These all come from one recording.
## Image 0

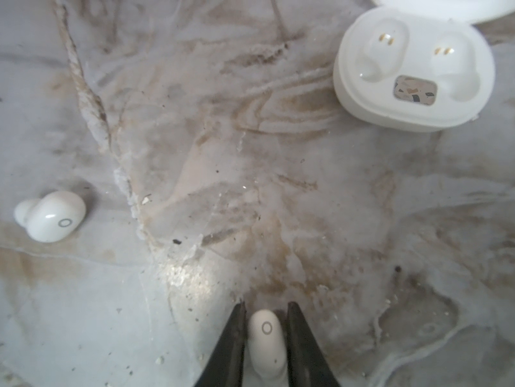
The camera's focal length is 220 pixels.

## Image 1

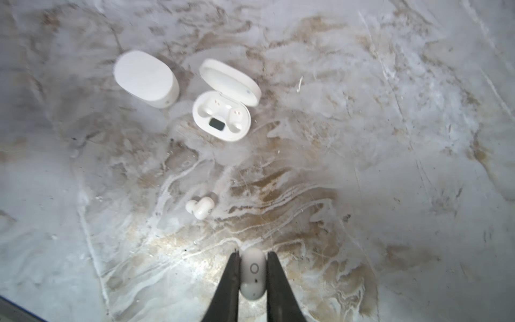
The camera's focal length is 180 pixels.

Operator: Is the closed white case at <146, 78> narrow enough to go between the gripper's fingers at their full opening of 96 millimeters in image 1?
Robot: yes
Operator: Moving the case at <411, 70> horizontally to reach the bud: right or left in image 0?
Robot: left
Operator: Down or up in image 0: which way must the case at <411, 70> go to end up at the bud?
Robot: down
